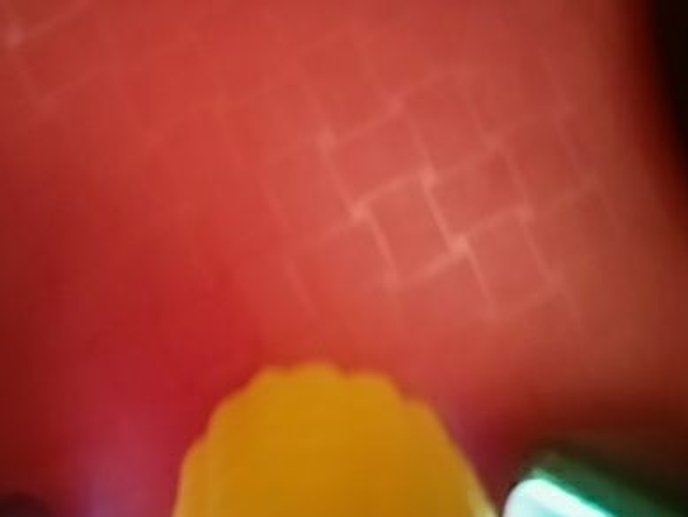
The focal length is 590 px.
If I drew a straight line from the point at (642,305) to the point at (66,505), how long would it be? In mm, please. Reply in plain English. ~67 millimetres
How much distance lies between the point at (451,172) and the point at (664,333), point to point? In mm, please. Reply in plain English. About 31 millimetres.
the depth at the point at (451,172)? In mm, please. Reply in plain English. It's 64 millimetres away.
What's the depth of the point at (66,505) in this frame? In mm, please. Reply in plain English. It's 58 millimetres away.
